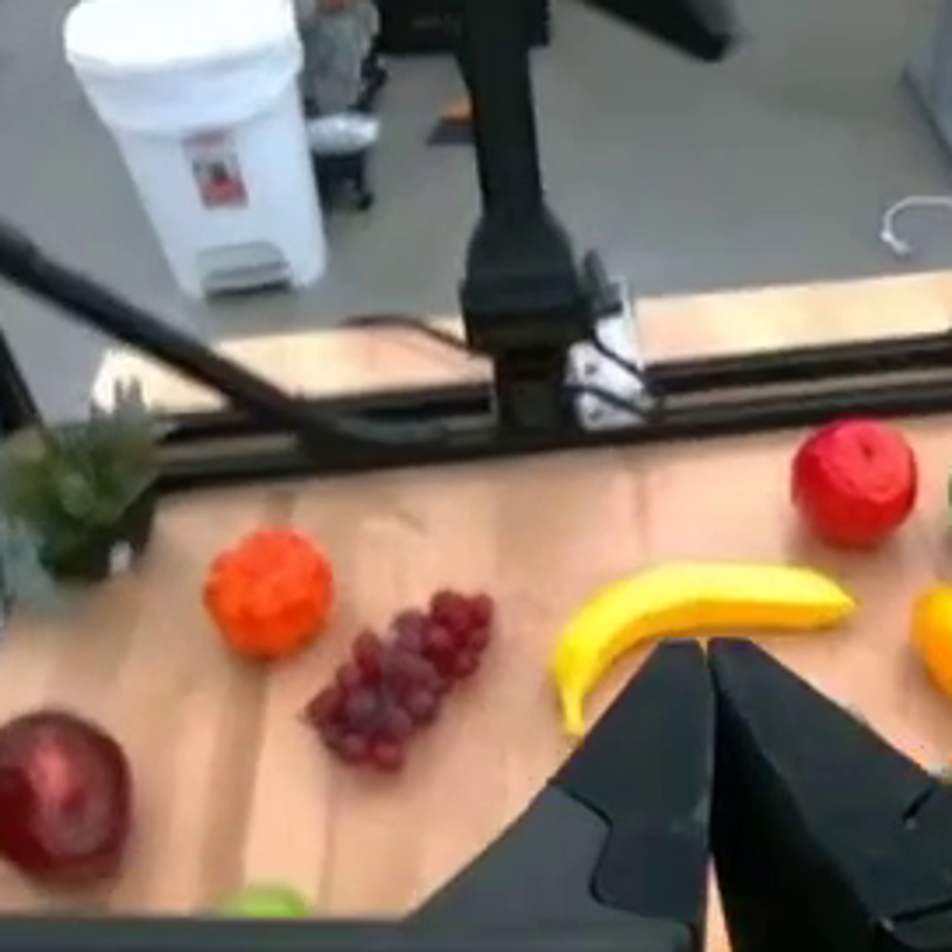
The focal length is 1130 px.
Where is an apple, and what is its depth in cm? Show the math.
Location: (50, 782)
Endpoints: (50, 712), (50, 883)
Span in the image = 883 − 712 = 171 px
Actual span ≈ 8.4 cm
Depth = focal length × actual span / span in the image = 1130 × 8.4 / 171 = 55.5 cm
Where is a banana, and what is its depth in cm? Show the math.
Location: (680, 600)
Endpoints: (554, 678), (804, 568)
Span in the image = √((804 − 554)² + (678 − 568)²) = 273 px
Actual span ≈ 16.5 cm
Depth = focal length × actual span / span in the image = 1130 × 16.5 / 273 = 68.3 cm
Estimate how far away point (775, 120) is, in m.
3.05
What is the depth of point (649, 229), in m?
2.67
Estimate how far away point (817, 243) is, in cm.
259.2
